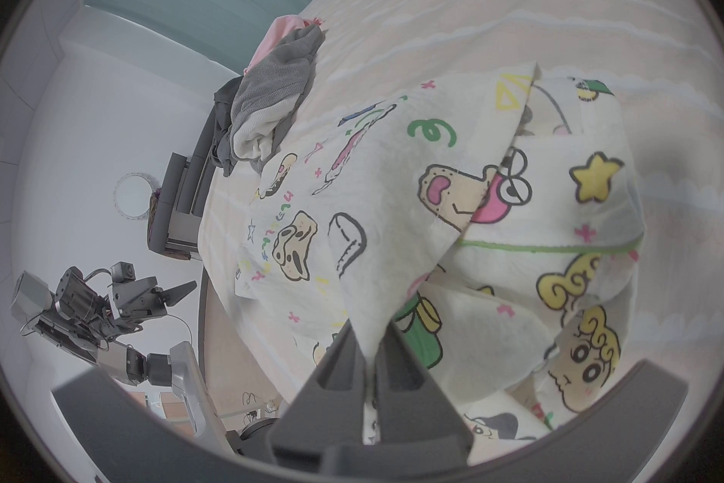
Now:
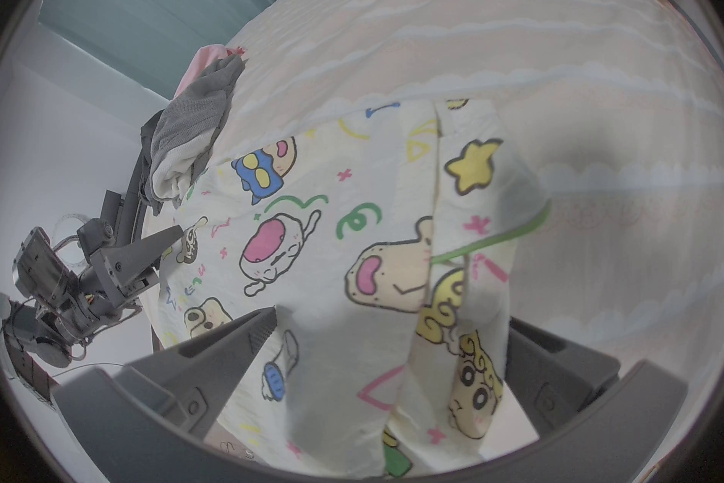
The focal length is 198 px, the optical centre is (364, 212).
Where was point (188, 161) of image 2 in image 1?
[271, 125]
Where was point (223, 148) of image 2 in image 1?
[310, 114]
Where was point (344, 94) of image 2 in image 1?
[463, 68]
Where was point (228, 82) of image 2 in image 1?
[309, 50]
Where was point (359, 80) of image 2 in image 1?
[478, 56]
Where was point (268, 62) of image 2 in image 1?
[355, 32]
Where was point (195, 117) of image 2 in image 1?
[279, 82]
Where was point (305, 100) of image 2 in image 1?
[414, 70]
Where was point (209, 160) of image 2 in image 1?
[292, 125]
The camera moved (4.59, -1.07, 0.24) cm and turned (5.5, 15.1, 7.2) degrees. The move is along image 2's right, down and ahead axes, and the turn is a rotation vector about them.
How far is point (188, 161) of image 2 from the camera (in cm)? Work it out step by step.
Match in image 1: (271, 125)
Lens distortion: too large to triangulate
Depth by eye ≈ 25.4 cm
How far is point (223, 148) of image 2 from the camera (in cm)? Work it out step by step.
Match in image 1: (310, 114)
Lens distortion: too large to triangulate
Depth by eye ≈ 25.1 cm
